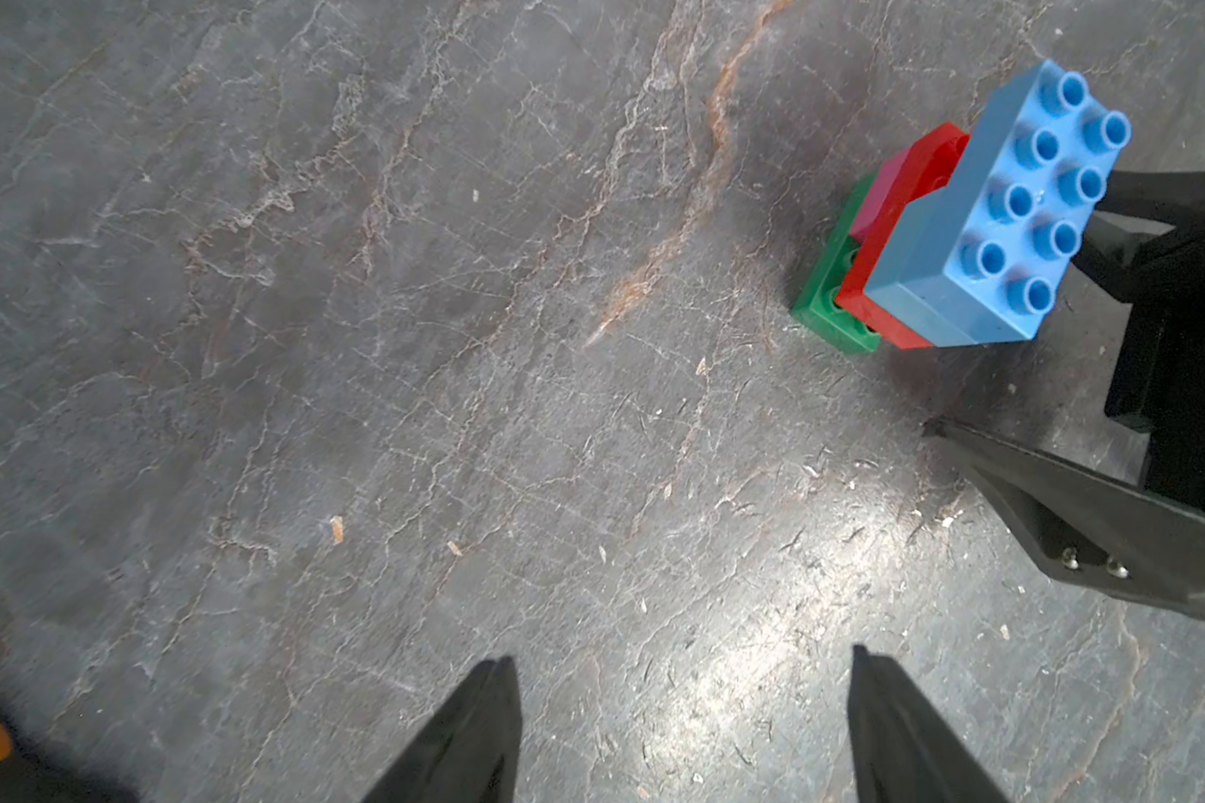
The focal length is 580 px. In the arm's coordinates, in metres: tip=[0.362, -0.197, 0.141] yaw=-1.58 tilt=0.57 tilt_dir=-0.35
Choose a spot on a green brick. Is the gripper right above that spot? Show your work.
Green brick: pixel (818, 310)
Going straight down, the gripper lands at: (604, 540)
Offset right in the picture ≈ 0.080 m
Offset up in the picture ≈ 0.082 m
Picture right, in the arm's axes = (cos(yaw), sin(yaw)) = (cos(-1.58), sin(-1.58)) = (-0.009, -1.000)
Picture up, in the arm's axes = (-sin(yaw), cos(yaw)) = (1.000, -0.009)
Move = offset right · picture right + offset up · picture up = 0.080 · (-0.009, -1.000) + 0.082 · (1.000, -0.009) = (0.081, -0.081) m
Target = tip + move = (0.362, -0.197) + (0.081, -0.081) = (0.443, -0.278) m
Distance to move = √(0.081² + (-0.081)²) = 0.115 m
Lined up (within 0.02 m)? 0.115 ≥ 0.02, so no
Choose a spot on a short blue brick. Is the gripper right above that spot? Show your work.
Short blue brick: pixel (985, 242)
Going straight down, the gripper lands at: (604, 540)
Offset right in the picture ≈ 0.085 m
Offset up in the picture ≈ 0.085 m
Picture right, in the arm's axes = (cos(yaw), sin(yaw)) = (cos(-1.58), sin(-1.58)) = (-0.009, -1.000)
Picture up, in the arm's axes = (-sin(yaw), cos(yaw)) = (1.000, -0.009)
Move = offset right · picture right + offset up · picture up = 0.085 · (-0.009, -1.000) + 0.085 · (1.000, -0.009) = (0.084, -0.086) m
Target = tip + move = (0.362, -0.197) + (0.084, -0.086) = (0.446, -0.283) m
Distance to move = √(0.084² + (-0.086)²) = 0.120 m
Lined up (within 0.02 m)? 0.120 ≥ 0.02, so no
